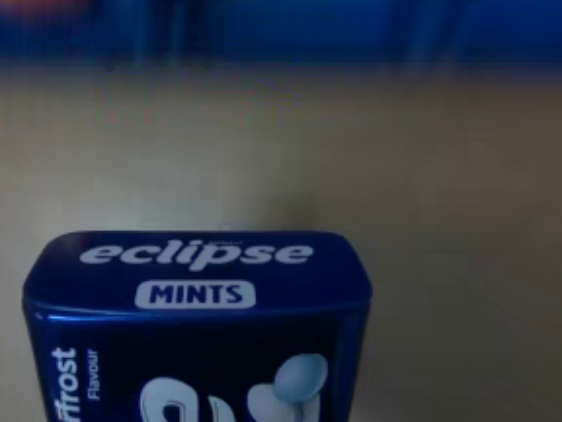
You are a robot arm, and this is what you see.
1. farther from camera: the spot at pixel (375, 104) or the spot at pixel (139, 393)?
The spot at pixel (375, 104)
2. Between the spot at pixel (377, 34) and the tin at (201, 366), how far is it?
8.7 inches
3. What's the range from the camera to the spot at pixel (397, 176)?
10.7 inches
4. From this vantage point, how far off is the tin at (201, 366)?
2.5 inches
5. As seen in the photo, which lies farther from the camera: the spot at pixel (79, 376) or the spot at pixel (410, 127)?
The spot at pixel (410, 127)
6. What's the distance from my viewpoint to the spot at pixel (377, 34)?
10.3 inches
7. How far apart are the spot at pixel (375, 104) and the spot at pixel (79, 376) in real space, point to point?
9.0 inches
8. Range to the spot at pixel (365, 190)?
10.7 inches
